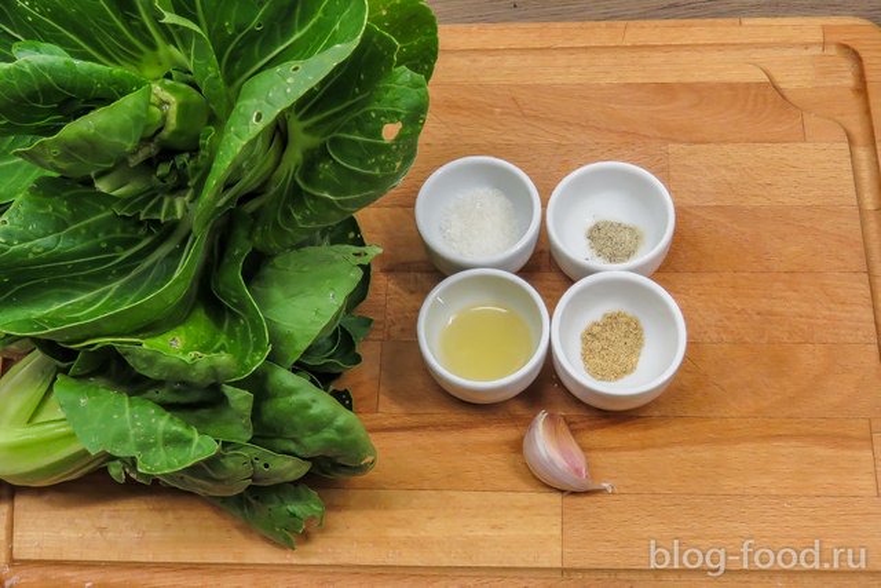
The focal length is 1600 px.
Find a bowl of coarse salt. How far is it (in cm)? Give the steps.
Location: (478, 215)
Edges: (416, 215), (540, 215)
Apparent size = 540 − 416 = 124 px
True size ≈ 6.0 cm
Depth = focal length × true size ÷ apparent size = 1600 × 6.0 ÷ 124 = 77.4 cm
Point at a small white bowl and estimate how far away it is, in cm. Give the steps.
Location: (654, 332)
Edges: (593, 274), (646, 402)
Apparent size = √((646 − 593)² + (402 − 274)²) = 139 px
True size ≈ 6.4 cm
Depth = focal length × true size ÷ apparent size = 1600 × 6.4 ÷ 139 = 73.7 cm
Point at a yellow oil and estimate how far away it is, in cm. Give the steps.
Location: (485, 343)
Edges: (441, 349), (532, 336)
Apparent size = √((532 − 441)² + (349 − 336)²) = 92 px
True size ≈ 4.3 cm
Depth = focal length × true size ÷ apparent size = 1600 × 4.3 ÷ 92 = 74.8 cm
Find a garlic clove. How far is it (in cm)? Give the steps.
Location: (558, 456)
Edges: (532, 423), (587, 490)
Apparent size = √((587 − 532)² + (490 − 423)²) = 87 px
True size ≈ 3.9 cm
Depth = focal length × true size ÷ apparent size = 1600 × 3.9 ÷ 87 = 71.7 cm
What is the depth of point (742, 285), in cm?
76.2
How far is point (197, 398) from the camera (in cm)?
67.5
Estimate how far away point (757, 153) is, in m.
0.78
